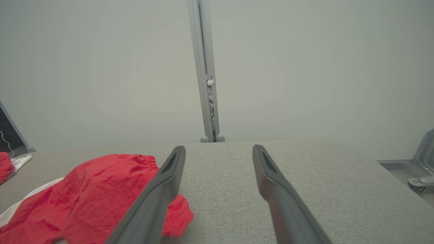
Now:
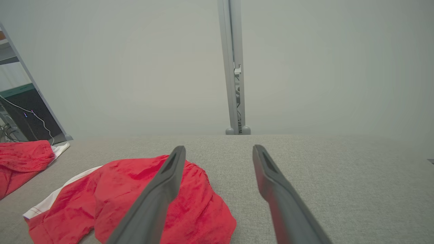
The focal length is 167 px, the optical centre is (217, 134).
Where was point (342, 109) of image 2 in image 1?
[305, 117]
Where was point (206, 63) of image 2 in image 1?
[180, 74]
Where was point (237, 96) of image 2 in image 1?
[211, 106]
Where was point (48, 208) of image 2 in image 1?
[6, 222]
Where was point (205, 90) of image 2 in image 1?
[179, 99]
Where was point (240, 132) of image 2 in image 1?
[215, 140]
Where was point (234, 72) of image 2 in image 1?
[207, 82]
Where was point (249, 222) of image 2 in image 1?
[215, 223]
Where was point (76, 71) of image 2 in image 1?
[41, 78]
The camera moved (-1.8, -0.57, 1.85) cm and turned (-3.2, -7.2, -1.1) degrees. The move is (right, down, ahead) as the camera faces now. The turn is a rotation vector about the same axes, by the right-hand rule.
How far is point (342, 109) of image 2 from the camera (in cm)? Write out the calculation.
Same point in image 1: (305, 117)
Lens distortion: small
Corrected for the turn = (305, 117) rotated by (3.2, 7.2, 1.1) degrees = (335, 108)
Shift in x = 335 − 342 = -7 px, too small to triangulate
Depth ≈ 62.5 cm
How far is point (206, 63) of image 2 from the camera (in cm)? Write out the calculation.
Same point in image 1: (180, 74)
Lens distortion: small
Corrected for the turn = (180, 74) rotated by (3.2, 7.2, 1.1) degrees = (202, 64)
Shift in x = 202 − 206 = -4 px, too small to triangulate
Depth ≈ 63.8 cm
